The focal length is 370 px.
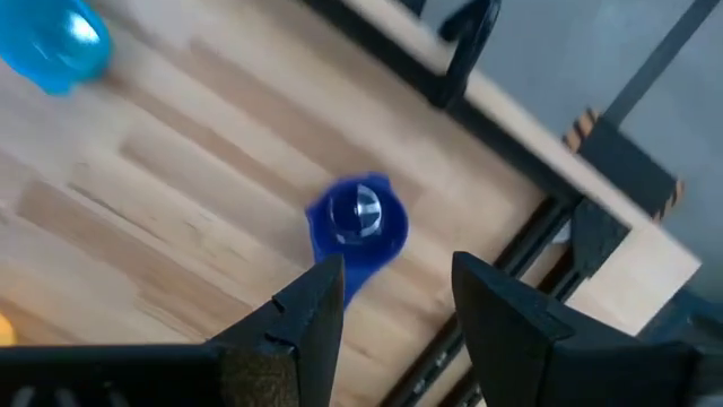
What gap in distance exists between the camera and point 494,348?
0.260 feet

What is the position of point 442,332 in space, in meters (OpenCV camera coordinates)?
(0.074, 0.129, 0.367)

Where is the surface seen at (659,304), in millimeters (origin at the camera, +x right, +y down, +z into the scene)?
(307, 106, 383)

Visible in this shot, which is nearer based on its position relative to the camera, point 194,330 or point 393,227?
point 393,227

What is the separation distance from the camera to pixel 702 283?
1.439 m

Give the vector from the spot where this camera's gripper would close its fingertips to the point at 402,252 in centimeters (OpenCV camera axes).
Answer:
(2.1, 2.6, 23.5)

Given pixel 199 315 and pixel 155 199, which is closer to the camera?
pixel 155 199

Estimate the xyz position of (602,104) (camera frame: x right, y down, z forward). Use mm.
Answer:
(774, -331, 1201)

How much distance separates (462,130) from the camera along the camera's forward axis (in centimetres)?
32.0

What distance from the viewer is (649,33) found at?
1.161 m

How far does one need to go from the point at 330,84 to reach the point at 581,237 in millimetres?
262

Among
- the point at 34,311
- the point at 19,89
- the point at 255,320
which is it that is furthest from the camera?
the point at 34,311

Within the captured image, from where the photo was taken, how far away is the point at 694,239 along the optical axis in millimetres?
1379

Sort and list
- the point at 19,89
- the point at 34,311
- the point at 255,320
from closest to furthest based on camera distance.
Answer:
1. the point at 255,320
2. the point at 19,89
3. the point at 34,311

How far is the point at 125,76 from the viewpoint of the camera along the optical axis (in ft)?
0.935

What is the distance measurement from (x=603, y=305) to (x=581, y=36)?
1.084 m

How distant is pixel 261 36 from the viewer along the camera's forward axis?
28.7 cm

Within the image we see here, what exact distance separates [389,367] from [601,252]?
23.3cm

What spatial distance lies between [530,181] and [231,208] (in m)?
0.272

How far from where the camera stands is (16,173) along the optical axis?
11.61 inches

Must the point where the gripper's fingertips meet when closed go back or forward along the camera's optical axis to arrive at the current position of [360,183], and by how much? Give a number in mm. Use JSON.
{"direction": "forward", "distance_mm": 183}

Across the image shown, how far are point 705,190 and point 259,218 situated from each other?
65.76 inches

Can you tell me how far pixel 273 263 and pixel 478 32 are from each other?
9.95 inches

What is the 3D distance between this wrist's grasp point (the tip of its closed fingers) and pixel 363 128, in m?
0.220

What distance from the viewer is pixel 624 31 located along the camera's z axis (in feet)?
3.772

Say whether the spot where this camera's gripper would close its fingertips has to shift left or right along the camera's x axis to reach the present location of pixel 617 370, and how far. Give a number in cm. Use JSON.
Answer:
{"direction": "right", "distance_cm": 2.1}

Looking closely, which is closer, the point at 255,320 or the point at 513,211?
the point at 255,320
